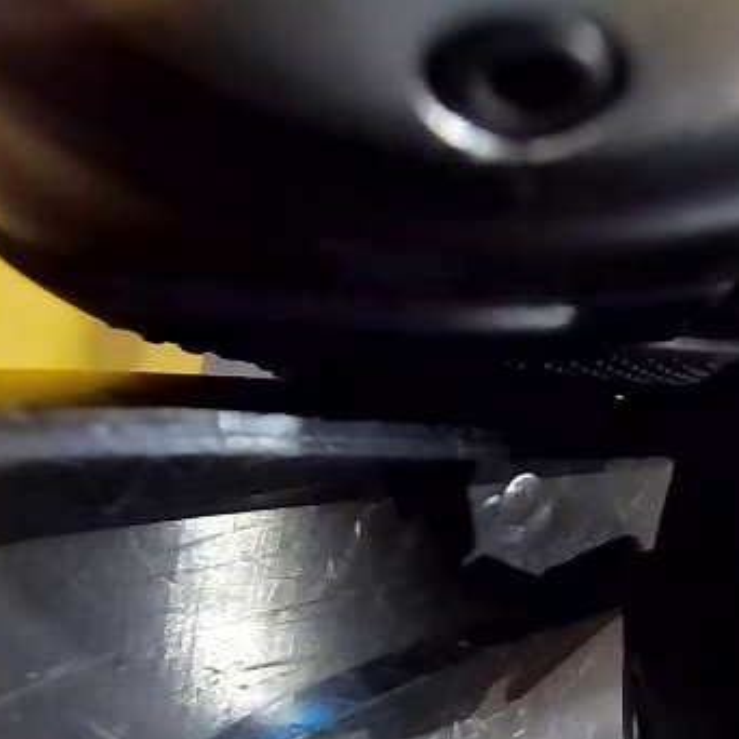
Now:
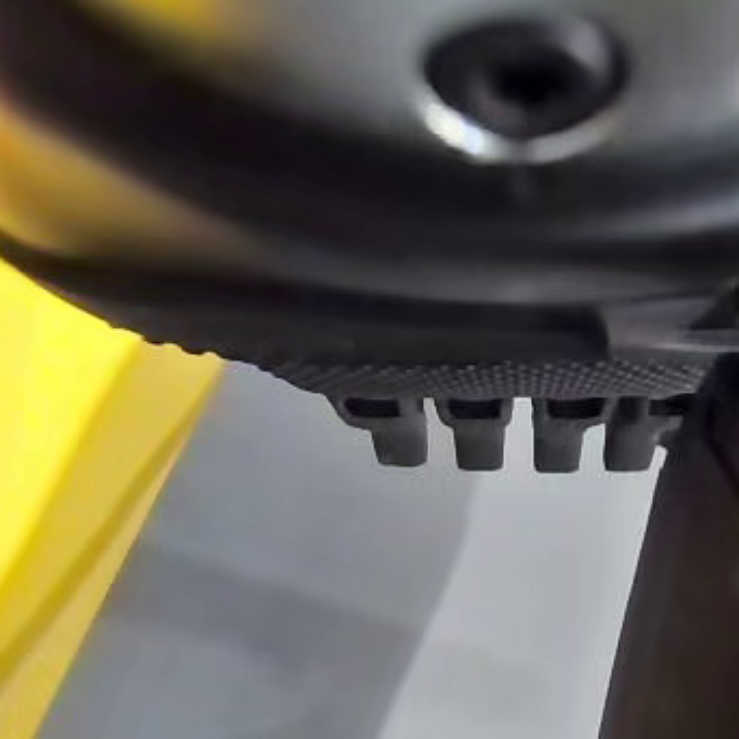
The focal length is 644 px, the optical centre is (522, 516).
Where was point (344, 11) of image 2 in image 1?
moved
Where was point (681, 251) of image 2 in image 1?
on the gripper
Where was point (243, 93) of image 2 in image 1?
on the gripper
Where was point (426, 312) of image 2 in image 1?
on the gripper
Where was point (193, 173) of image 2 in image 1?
on the gripper
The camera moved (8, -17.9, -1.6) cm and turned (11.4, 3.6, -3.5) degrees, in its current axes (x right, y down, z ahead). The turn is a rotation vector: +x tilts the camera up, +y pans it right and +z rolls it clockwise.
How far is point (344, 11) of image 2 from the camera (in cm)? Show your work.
Same point in image 1: it moved, so can't triangulate
Depth ≈ 3.7 cm
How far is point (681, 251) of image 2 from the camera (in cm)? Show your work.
Same point in image 1: it moves with the camera, so can't triangulate
Depth ≈ 4.5 cm
